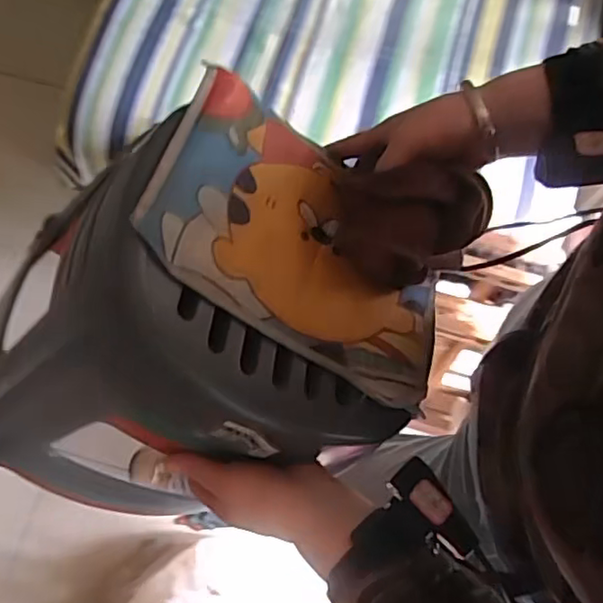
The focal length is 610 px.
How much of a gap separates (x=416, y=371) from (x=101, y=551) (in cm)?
99.9

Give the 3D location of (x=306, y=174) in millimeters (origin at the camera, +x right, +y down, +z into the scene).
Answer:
(4, -97, 462)

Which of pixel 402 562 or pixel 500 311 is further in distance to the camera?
pixel 500 311

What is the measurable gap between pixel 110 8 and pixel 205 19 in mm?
169

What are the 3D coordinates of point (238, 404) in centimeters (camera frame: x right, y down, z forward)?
(-4.0, 6.5, 38.6)

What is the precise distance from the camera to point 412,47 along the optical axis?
3.451 feet

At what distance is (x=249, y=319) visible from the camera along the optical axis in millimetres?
393

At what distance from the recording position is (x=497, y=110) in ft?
1.40

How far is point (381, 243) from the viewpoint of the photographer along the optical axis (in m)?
0.42

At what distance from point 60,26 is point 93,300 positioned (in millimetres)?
1331

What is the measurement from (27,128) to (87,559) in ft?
3.30

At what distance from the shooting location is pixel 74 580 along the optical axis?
3.911 ft

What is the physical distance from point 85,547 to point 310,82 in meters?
0.98

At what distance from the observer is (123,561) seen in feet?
3.92

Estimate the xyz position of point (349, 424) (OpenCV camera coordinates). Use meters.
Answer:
(0.033, 0.084, 0.416)

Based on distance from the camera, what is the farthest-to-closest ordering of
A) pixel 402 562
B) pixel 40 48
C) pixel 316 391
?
pixel 40 48 → pixel 316 391 → pixel 402 562

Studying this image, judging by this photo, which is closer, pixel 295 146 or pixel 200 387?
pixel 200 387

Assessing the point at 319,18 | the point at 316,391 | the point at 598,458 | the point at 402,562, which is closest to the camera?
the point at 598,458

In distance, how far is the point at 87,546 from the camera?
1.20 meters

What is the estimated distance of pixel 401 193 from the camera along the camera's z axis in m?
0.42

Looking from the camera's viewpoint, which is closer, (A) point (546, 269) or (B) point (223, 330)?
(B) point (223, 330)

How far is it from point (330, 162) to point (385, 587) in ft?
1.01

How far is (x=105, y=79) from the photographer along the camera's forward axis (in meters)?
1.04
